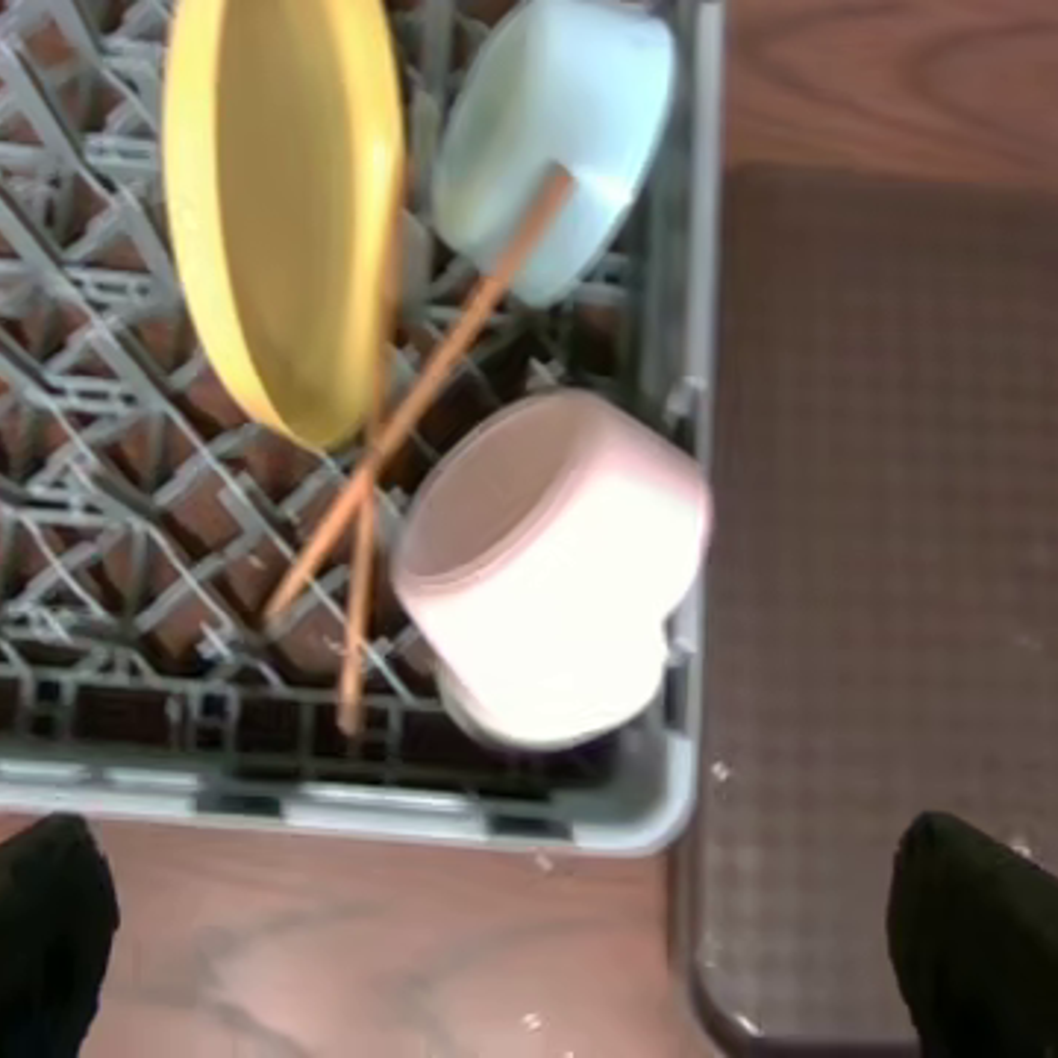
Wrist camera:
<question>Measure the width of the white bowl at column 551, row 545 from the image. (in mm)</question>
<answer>111 mm.</answer>
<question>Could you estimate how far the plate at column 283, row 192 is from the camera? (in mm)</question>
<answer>338 mm.</answer>
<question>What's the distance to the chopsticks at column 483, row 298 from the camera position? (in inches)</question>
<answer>13.3 in.</answer>
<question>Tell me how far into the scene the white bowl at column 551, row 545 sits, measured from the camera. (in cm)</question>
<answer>29.4 cm.</answer>
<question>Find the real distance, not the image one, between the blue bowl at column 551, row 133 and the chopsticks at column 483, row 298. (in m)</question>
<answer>0.060 m.</answer>
